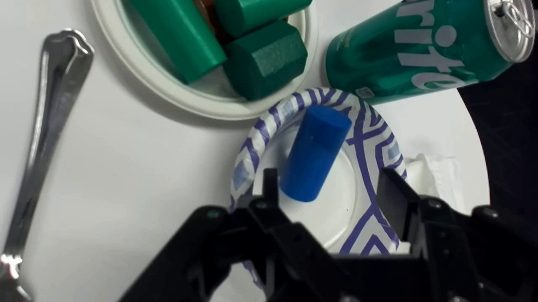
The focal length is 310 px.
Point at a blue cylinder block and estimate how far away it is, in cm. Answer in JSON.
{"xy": [315, 152], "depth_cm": 19.2}
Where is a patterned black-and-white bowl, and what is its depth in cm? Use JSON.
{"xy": [370, 140], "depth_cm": 24.1}
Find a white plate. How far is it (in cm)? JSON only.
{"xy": [185, 102], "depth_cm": 18.3}
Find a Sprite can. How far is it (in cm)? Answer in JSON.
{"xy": [403, 55], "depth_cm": 19.0}
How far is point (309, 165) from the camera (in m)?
0.20
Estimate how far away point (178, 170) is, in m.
0.19
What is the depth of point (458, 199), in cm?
29.8
